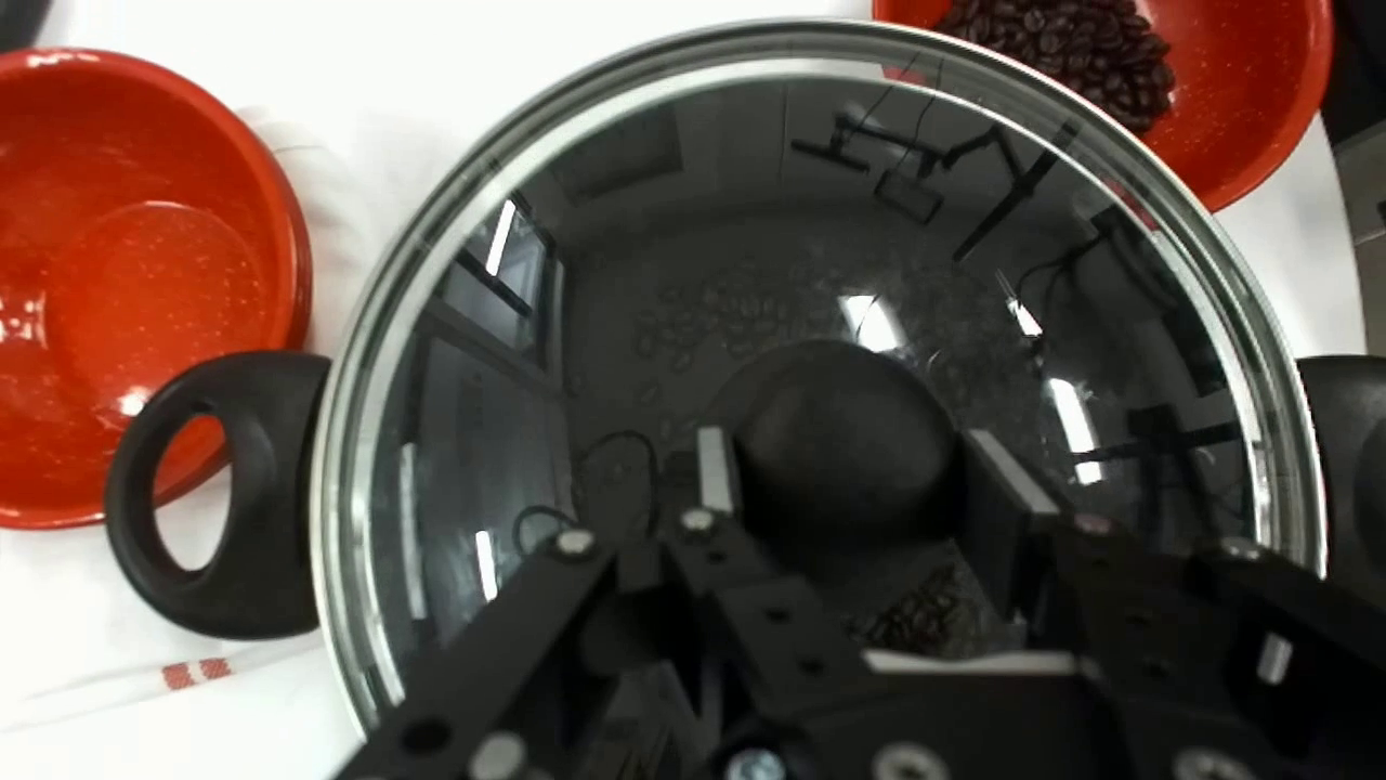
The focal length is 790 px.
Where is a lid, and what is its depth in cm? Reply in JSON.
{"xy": [792, 182], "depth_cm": 22.9}
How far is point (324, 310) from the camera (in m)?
0.335
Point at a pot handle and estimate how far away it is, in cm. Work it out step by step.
Pixel: (243, 599)
Opposite edges: (206, 634), (220, 358)
Span in the image = √((220 - 206)² + (634 - 358)²) = 276 px
Real span ≈ 8.1 cm
Distance from the camera = focal length · real span / span in the image = 790 · 8.1 / 276 = 23.2 cm
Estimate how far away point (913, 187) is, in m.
0.227
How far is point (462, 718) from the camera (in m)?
0.085
